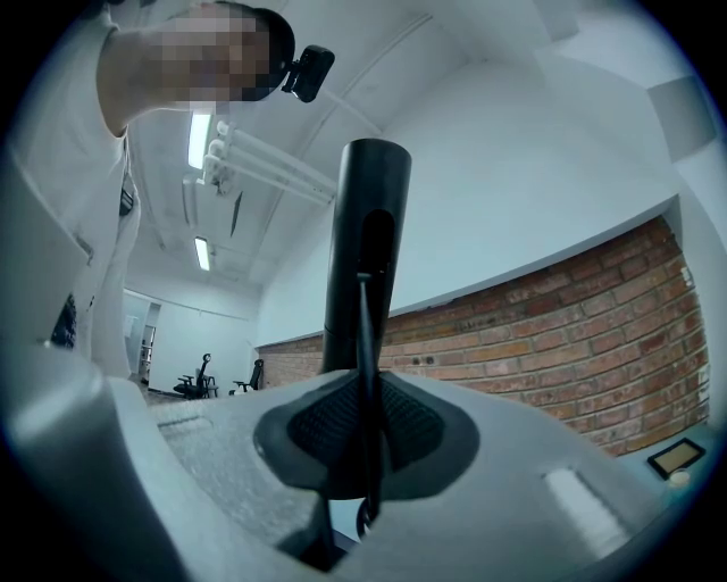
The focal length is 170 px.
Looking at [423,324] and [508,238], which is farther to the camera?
[423,324]

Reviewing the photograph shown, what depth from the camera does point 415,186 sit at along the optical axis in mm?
802

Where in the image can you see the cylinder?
(361, 239)

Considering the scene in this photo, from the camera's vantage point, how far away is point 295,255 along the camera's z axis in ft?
7.111

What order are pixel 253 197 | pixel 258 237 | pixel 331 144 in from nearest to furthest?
pixel 331 144, pixel 253 197, pixel 258 237

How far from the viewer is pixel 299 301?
163.5 cm

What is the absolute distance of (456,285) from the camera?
547 mm

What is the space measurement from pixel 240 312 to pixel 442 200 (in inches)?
172.63

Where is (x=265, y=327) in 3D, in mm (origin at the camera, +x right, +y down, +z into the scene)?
(-1821, 745, 2724)

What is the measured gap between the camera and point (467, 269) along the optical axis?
52.7 centimetres

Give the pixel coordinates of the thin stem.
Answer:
[366,341]

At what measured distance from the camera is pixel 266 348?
2.847 m

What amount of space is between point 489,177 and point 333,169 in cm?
164.9

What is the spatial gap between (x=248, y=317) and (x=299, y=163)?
3.590 metres

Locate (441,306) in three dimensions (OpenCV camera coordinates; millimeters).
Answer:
(312, 88, 696)

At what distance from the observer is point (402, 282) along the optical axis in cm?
72.8

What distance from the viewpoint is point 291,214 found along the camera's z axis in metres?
2.156

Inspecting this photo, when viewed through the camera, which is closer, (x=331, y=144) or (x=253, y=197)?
(x=331, y=144)

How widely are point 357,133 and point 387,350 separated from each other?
1.857 metres
